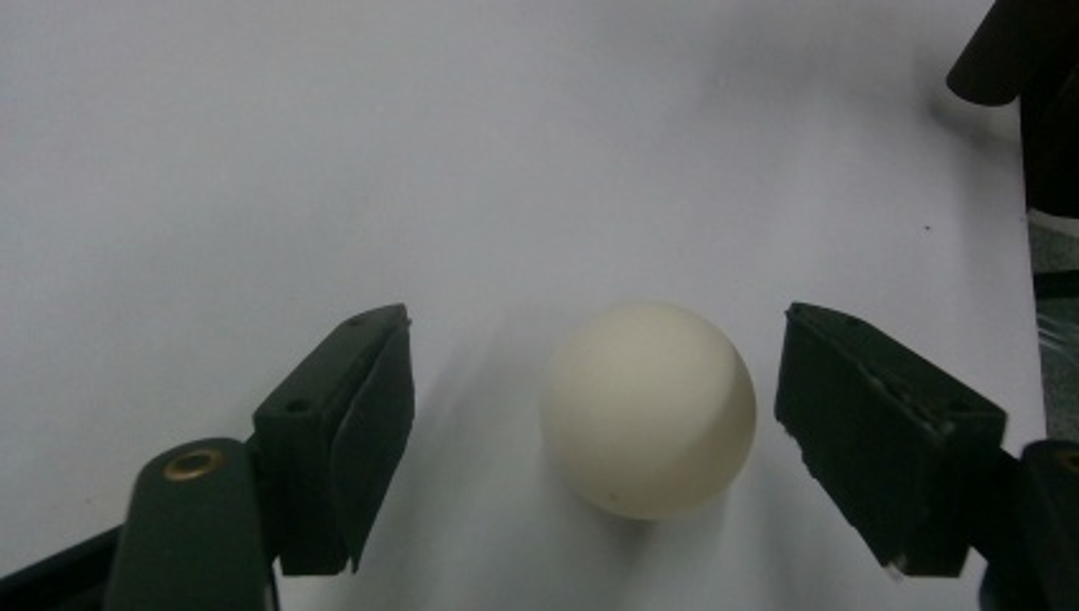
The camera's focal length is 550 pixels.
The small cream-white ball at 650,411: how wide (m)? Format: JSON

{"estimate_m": 0.039}

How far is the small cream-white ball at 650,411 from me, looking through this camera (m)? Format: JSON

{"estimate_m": 0.093}

